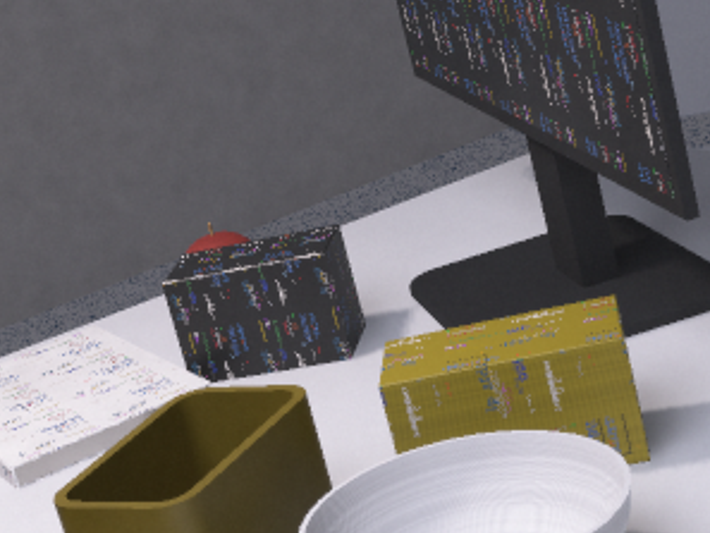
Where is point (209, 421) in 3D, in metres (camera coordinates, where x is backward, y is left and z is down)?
(-1.032, 0.080, 0.086)

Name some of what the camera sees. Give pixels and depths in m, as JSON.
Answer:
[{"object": "box", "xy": [266, 304], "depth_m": 1.265}, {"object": "monitor", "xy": [531, 5], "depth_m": 1.145}]

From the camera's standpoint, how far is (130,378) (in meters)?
1.294

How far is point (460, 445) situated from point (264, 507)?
0.104 meters

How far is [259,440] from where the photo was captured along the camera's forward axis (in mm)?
944

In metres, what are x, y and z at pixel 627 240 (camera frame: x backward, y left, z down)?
(-1.332, -0.187, -0.018)

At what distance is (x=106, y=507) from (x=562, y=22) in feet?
1.313

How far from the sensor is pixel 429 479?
955mm

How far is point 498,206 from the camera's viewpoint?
1.520m

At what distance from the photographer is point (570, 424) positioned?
1.009 metres

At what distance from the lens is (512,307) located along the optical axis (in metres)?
1.260

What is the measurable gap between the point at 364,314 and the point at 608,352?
37.7 cm

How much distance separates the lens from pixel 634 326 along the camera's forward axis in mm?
1185

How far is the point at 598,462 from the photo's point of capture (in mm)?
911
